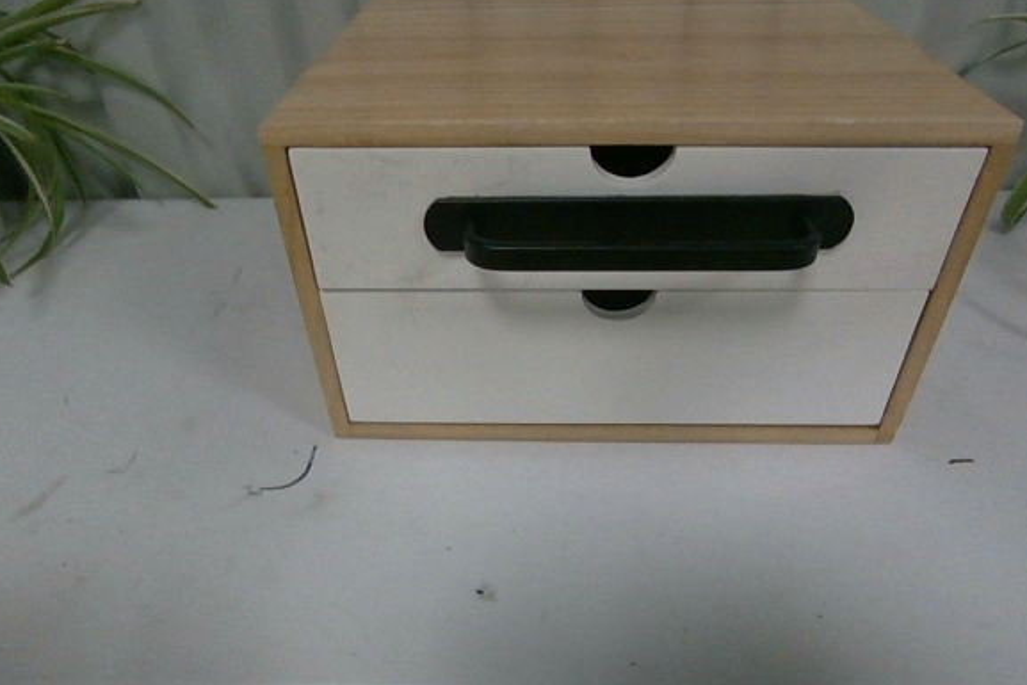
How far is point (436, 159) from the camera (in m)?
0.325
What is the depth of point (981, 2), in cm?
57.4
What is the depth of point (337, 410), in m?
0.427
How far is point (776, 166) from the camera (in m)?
0.311
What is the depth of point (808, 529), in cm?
39.0
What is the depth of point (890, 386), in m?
0.398
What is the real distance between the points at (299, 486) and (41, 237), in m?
0.414
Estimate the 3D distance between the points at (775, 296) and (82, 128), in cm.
61.7
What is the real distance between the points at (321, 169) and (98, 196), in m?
0.498
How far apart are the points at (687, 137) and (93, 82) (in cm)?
58.0
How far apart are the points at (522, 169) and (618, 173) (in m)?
0.047
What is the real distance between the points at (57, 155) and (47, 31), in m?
0.115
